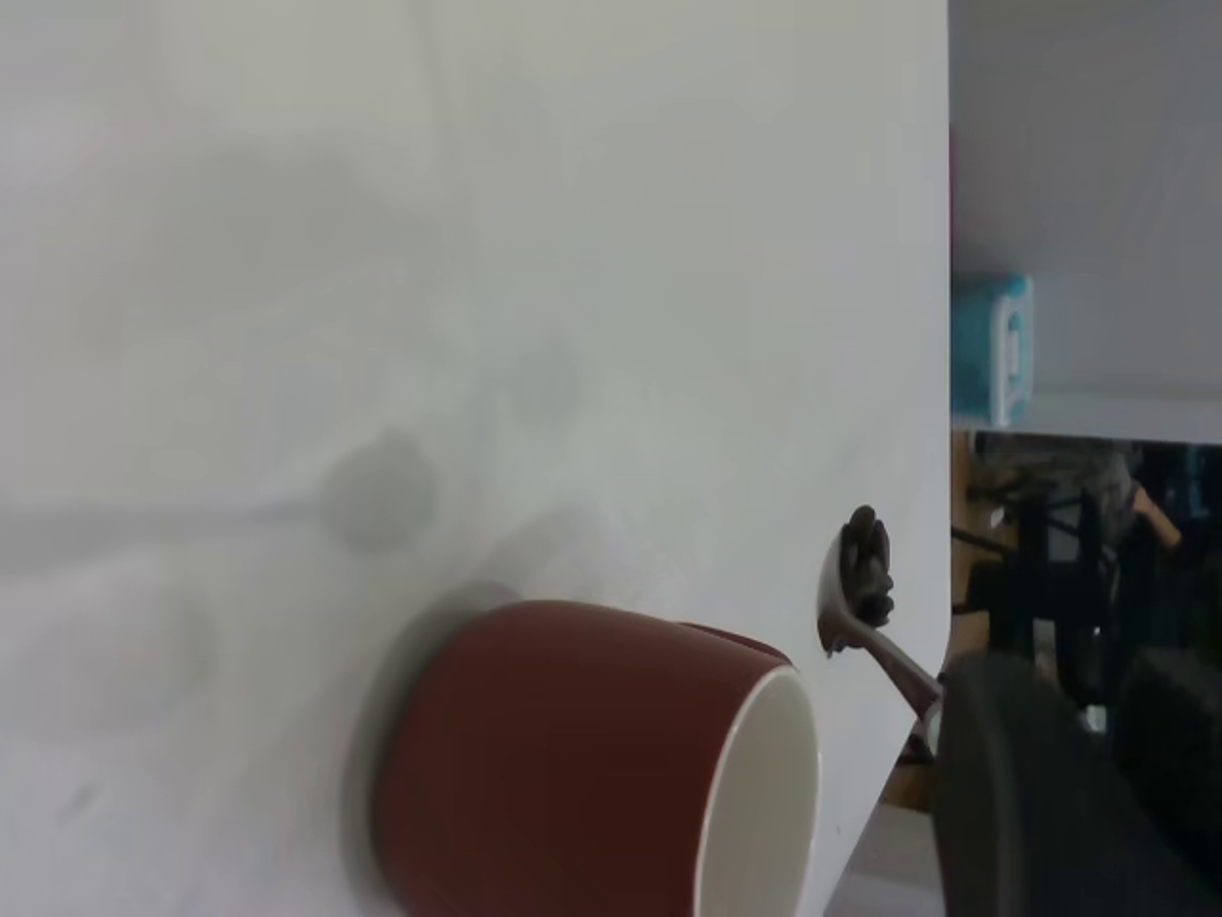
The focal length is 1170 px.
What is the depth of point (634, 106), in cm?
36.5
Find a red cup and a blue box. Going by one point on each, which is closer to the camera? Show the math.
Red cup: pixel (554, 767), depth ≈ 25.5 cm
Blue box: pixel (997, 346), depth ≈ 144.5 cm
Compare the depths: 25.5 < 144.5
Closer to the camera: red cup
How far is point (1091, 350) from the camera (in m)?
1.44
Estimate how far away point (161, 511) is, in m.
0.22
